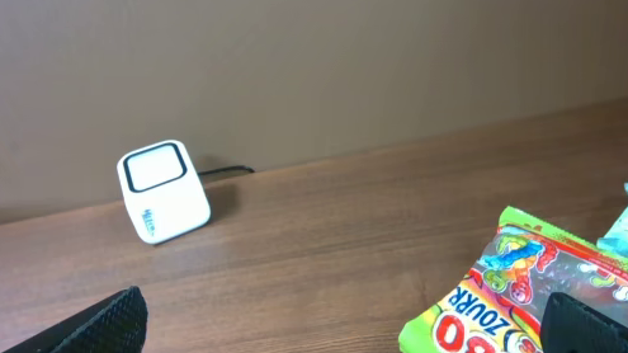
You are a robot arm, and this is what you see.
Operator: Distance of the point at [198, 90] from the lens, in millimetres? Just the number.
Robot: 600
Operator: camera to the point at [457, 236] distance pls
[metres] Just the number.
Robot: 0.405
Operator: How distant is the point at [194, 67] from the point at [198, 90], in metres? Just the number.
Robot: 0.033
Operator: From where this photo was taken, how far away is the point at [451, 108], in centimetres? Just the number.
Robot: 61.2
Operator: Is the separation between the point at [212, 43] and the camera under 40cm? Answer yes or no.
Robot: no
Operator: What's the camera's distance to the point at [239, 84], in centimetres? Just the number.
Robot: 59.5
